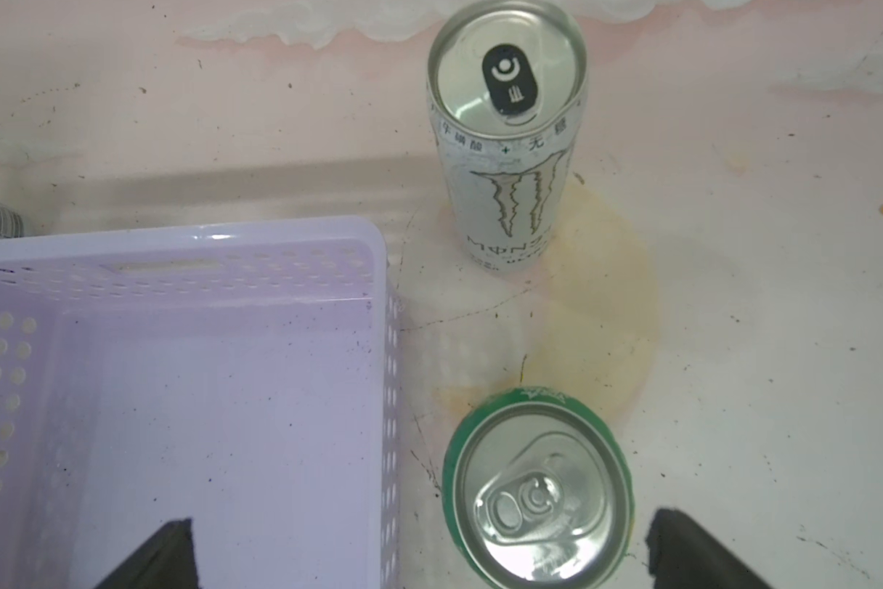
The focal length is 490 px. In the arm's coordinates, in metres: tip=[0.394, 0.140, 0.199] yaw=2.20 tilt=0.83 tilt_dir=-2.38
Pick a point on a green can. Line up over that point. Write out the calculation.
Green can: pixel (540, 493)
Going straight down, the gripper lands at: (452, 509)
Error right in the image ≈ 0.029 m
Error up in the image ≈ 0.005 m
Image right, in the arm's axes = (cos(yaw), sin(yaw)) = (cos(2.20), sin(2.20)) = (-0.589, 0.808)
Image up, in the arm's axes = (-sin(yaw), cos(yaw)) = (-0.808, -0.589)
Move = error right * image right + error up * image up = 0.029 * (-0.589, 0.808) + 0.005 * (-0.808, -0.589) = (-0.021, 0.020) m
New position = tip + move = (0.394, 0.140) + (-0.021, 0.020) = (0.373, 0.160) m
Distance to move = sqrt((-0.021)^2 + 0.020^2) = 0.029 m
Already lined up (within 0.02 m)? 0.029 >= 0.02, so no
